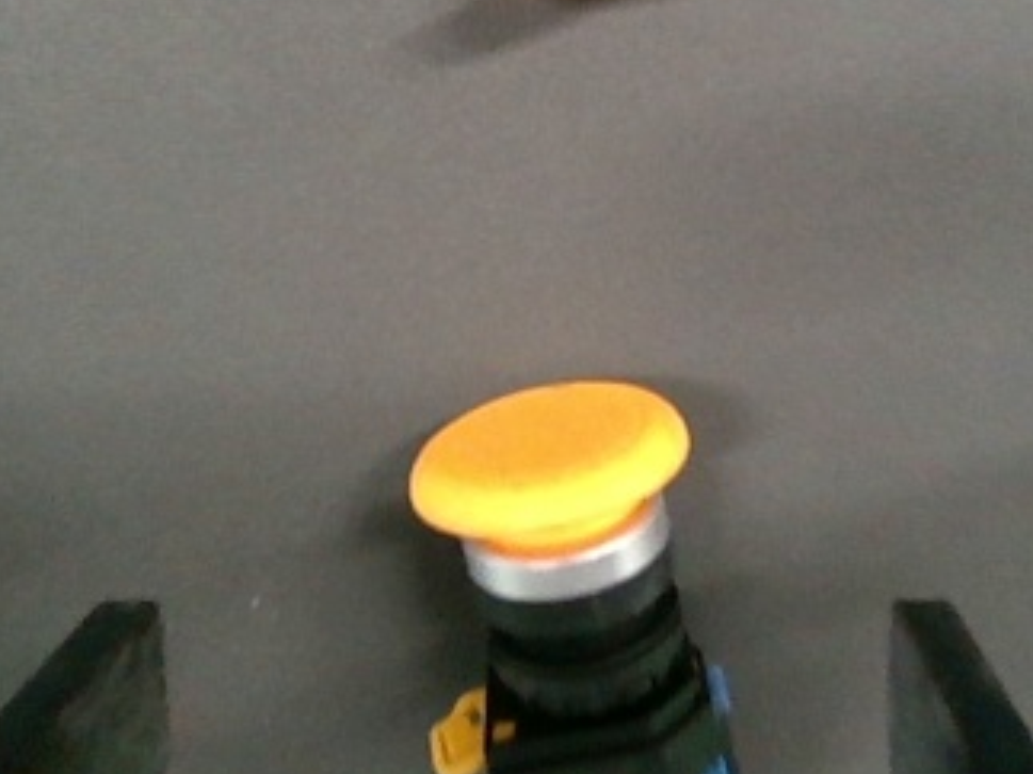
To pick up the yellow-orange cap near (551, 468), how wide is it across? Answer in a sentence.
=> I'd estimate 3.9cm.
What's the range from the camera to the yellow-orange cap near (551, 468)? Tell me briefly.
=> Roughly 16.7cm.
